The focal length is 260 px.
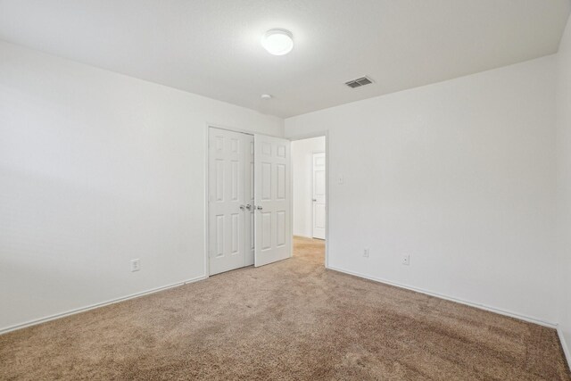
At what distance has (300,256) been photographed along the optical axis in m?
4.65

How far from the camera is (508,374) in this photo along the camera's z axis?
1715mm

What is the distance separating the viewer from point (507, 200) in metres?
2.52

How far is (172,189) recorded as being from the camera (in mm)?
3186

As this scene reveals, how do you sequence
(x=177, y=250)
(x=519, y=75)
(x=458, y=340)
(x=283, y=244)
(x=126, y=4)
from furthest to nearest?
(x=283, y=244) → (x=177, y=250) → (x=519, y=75) → (x=458, y=340) → (x=126, y=4)

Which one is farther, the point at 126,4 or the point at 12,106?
the point at 12,106

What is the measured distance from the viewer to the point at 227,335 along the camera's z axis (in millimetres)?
2152

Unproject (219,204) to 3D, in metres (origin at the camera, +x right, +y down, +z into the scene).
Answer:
(-0.92, 0.20, 3.68)

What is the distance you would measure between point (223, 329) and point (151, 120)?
2.37m

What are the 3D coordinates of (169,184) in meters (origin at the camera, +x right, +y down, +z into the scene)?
(-1.41, -0.08, 3.15)

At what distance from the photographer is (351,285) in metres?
3.27

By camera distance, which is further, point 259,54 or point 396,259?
point 396,259

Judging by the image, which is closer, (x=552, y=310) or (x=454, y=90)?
(x=552, y=310)

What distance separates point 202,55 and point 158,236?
6.71 ft

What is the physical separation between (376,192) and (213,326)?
246 cm

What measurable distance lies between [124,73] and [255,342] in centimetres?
292

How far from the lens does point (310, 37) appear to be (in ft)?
6.75

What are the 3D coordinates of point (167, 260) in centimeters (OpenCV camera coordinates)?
(-143, 85, 315)

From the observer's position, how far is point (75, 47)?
7.39 ft

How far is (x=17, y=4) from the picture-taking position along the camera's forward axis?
1728 mm

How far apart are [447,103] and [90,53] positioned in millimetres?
3578

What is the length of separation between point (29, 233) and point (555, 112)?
4701 millimetres

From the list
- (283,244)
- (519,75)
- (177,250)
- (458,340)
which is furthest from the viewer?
(283,244)
